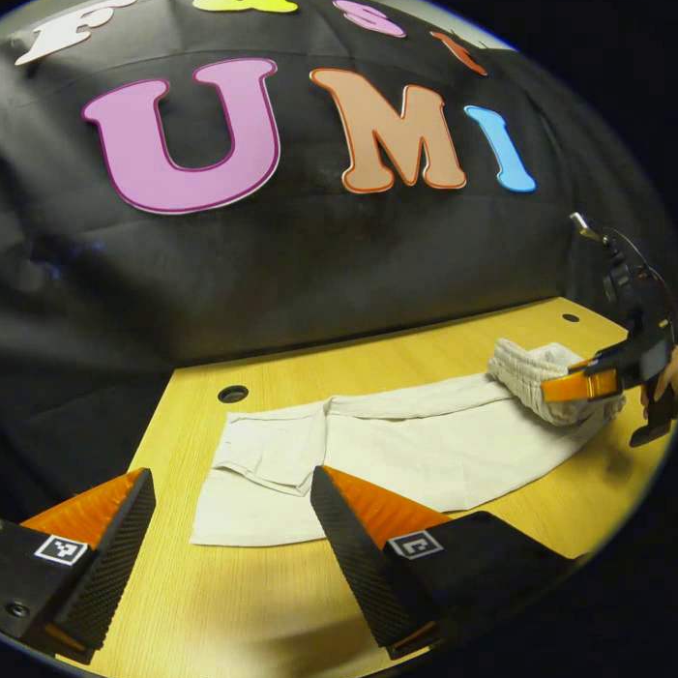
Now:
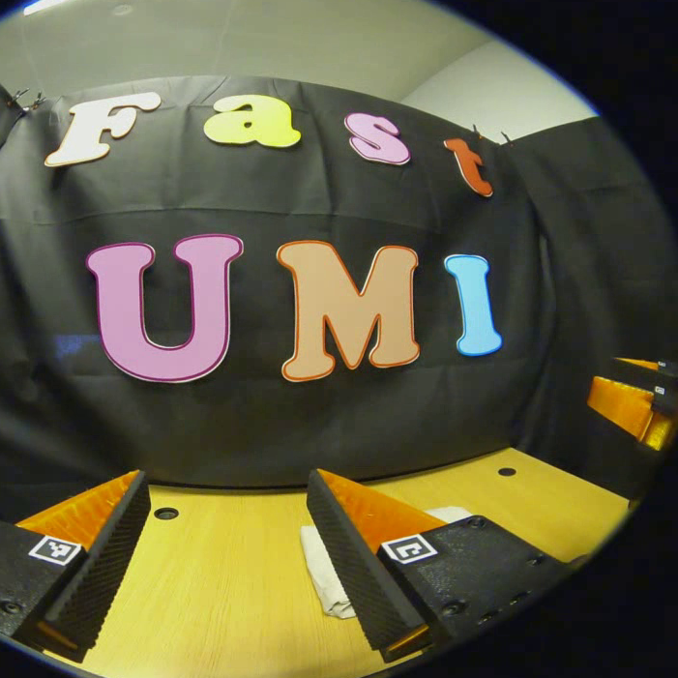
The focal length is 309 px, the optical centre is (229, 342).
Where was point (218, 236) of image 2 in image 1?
[244, 59]
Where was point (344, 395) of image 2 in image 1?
[407, 215]
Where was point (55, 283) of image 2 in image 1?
[46, 147]
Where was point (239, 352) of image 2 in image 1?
[290, 164]
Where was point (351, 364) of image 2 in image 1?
[409, 180]
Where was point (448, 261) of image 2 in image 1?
[468, 109]
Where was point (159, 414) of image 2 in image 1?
[203, 259]
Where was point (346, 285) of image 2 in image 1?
[386, 108]
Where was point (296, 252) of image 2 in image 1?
[329, 76]
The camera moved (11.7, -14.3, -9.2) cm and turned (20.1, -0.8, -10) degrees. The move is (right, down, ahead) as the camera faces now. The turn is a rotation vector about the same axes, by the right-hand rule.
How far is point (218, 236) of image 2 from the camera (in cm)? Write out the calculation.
Same point in image 1: (244, 59)
Lens distortion: too large to triangulate
Estimated depth ≈ 54.3 cm
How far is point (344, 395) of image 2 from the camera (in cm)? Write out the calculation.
Same point in image 1: (407, 215)
Lens distortion: too large to triangulate
Estimated depth ≈ 57.9 cm
